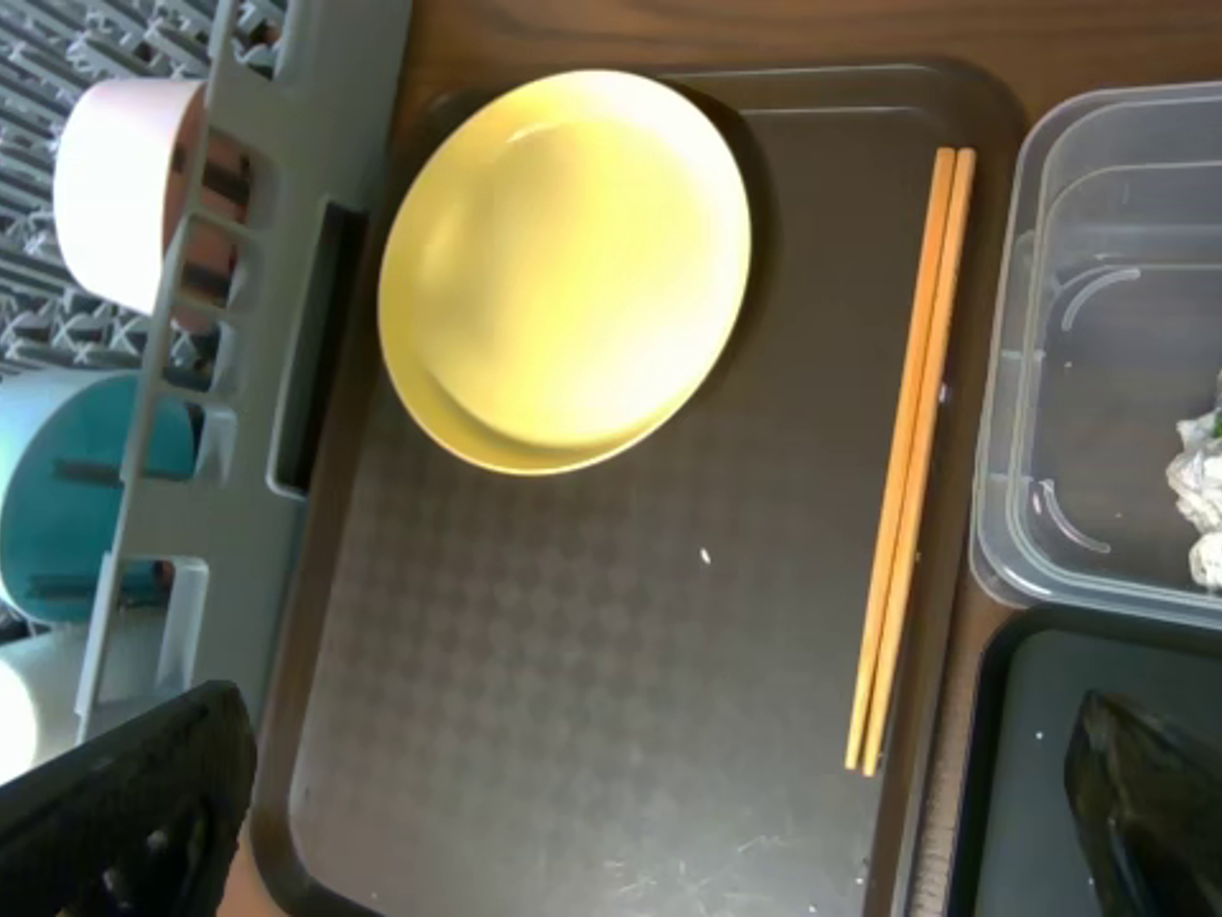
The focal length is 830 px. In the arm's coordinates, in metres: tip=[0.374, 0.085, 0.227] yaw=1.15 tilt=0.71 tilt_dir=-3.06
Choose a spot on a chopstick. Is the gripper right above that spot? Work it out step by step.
Chopstick: pixel (948, 253)
Spot straight below the gripper: (889, 655)
Offset right in the image ≈ 0.028 m
Offset up in the image ≈ 0.150 m
Image right, in the arm's axes = (cos(yaw), sin(yaw)) = (cos(1.15), sin(1.15)) = (0.408, 0.913)
Image up, in the arm's axes = (-sin(yaw), cos(yaw)) = (-0.913, 0.408)
Move = offset right × image right + offset up × image up = 0.028 × (0.408, 0.913) + 0.150 × (-0.913, 0.408) = (-0.126, 0.087) m
Target = tip + move = (0.374, 0.085) + (-0.126, 0.087) = (0.248, 0.172) m
Distance to move = √((-0.126)² + 0.087²) = 0.153 m
Lined up (within 0.02 m)? 0.153 ≥ 0.02, so no
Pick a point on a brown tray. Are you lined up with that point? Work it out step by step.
Brown tray: pixel (558, 711)
Spot straight below the gripper: (889, 655)
Offset right in the image ≈ -0.137 m
Offset up in the image ≈ -0.027 m
Image right, in the arm's axes = (cos(yaw), sin(yaw)) = (cos(1.15), sin(1.15)) = (0.408, 0.913)
Image up, in the arm's axes = (-sin(yaw), cos(yaw)) = (-0.913, 0.408)
Move = offset right × image right + offset up × image up = -0.137 × (0.408, 0.913) + (-0.027) × (-0.913, 0.408) = (-0.031, -0.136) m
Target = tip + move = (0.374, 0.085) + (-0.031, -0.136) = (0.343, -0.051) m
Distance to move = √((-0.031)² + (-0.136)²) = 0.139 m
Lined up (within 0.02 m)? 0.139 ≥ 0.02, so no
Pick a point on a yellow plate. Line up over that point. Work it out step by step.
Yellow plate: pixel (563, 276)
Spot straight below the gripper: (889, 655)
Offset right in the image ≈ -0.138 m
Offset up in the image ≈ 0.166 m
Image right, in the arm's axes = (cos(yaw), sin(yaw)) = (cos(1.15), sin(1.15)) = (0.408, 0.913)
Image up, in the arm's axes = (-sin(yaw), cos(yaw)) = (-0.913, 0.408)
Move = offset right × image right + offset up × image up = -0.138 × (0.408, 0.913) + 0.166 × (-0.913, 0.408) = (-0.208, -0.058) m
Target = tip + move = (0.374, 0.085) + (-0.208, -0.058) = (0.166, 0.027) m
Distance to move = √((-0.208)² + (-0.058)²) = 0.216 m
Lined up to begin with (within 0.02 m)? 0.216 ≥ 0.02, so no
